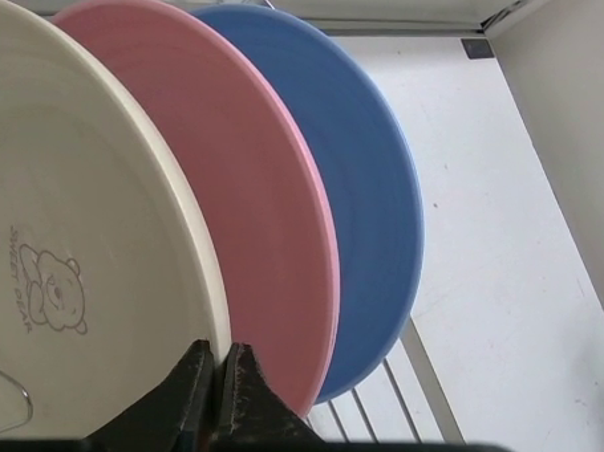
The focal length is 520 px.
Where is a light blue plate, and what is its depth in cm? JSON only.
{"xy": [337, 106], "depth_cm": 21.2}
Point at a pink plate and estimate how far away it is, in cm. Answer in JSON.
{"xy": [231, 133], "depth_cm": 17.2}
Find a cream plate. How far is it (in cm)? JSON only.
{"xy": [1, 146], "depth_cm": 17.8}
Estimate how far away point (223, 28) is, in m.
0.223
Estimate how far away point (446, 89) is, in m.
0.715
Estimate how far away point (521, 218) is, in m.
0.760
